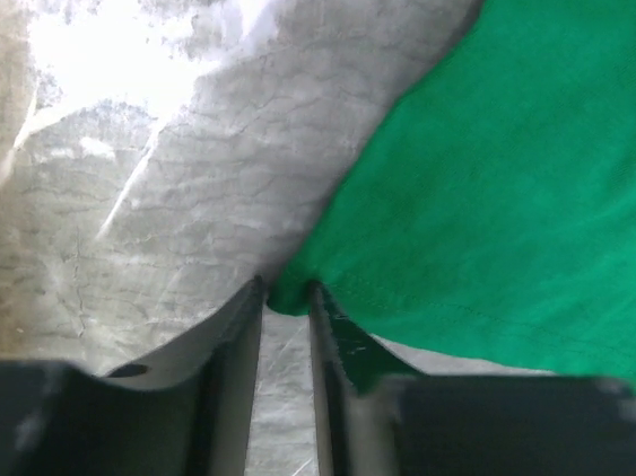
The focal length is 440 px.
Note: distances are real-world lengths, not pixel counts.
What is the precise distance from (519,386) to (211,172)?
10.7cm

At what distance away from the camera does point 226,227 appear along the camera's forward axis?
0.136 metres

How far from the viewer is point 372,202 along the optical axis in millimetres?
135

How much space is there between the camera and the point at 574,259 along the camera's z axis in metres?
0.156

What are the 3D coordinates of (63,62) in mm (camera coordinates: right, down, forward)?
(-62, -43, 105)

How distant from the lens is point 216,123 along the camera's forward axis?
0.385 ft

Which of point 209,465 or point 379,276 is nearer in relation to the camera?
point 209,465

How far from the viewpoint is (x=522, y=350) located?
0.181 metres

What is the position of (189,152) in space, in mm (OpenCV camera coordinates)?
(-36, -24, 121)

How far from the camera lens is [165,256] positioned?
14.0cm

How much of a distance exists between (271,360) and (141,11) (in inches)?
4.95

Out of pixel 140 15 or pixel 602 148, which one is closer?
pixel 140 15

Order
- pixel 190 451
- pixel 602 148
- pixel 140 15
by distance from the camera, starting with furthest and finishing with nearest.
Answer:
1. pixel 602 148
2. pixel 140 15
3. pixel 190 451

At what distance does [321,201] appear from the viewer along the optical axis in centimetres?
13.4

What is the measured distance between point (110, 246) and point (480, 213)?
0.382 ft

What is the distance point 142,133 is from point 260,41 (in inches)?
1.57

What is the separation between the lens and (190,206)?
13.1 centimetres

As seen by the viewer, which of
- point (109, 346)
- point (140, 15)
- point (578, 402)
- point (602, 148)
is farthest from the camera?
point (109, 346)

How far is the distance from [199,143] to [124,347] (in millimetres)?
87

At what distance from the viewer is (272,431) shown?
19.9cm

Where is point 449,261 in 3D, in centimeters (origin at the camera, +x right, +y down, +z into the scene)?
(4.4, 0.8, 15.0)

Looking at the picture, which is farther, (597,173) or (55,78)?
(597,173)
